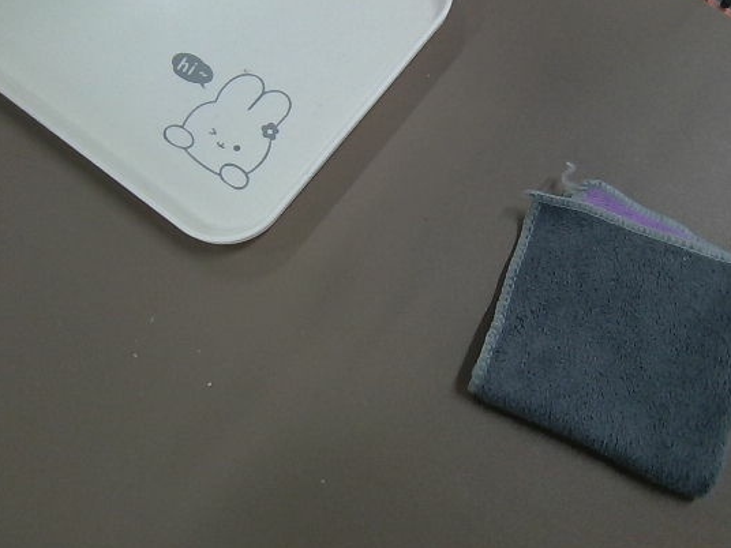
Operator: pixel column 625, row 539 further than 20 inches from cam
Answer yes or no.
Robot: No.
Operator: Is pixel column 514, row 485 further back in the scene than pixel column 2, row 67? Answer yes or no.
Robot: No.
Operator: What's nearer the camera in this picture, pixel column 64, row 115 or pixel column 531, row 398?
Robot: pixel column 531, row 398
Operator: what depth is pixel column 142, row 341 at
[inches] Roughly is fine. Number only.
Robot: 13
Operator: What's the distance to pixel column 221, row 479 from the camera position (inches)? Roughly is fine. Number only.
Robot: 12
Operator: how far between pixel column 64, row 115 and pixel column 221, row 479
[inches] Roughly is fine. Number only.
Robot: 9
Operator: Tell me how far it is between pixel column 514, row 485 and pixel column 625, row 539. [inches] Roughly is fine. Number only.
Robot: 2
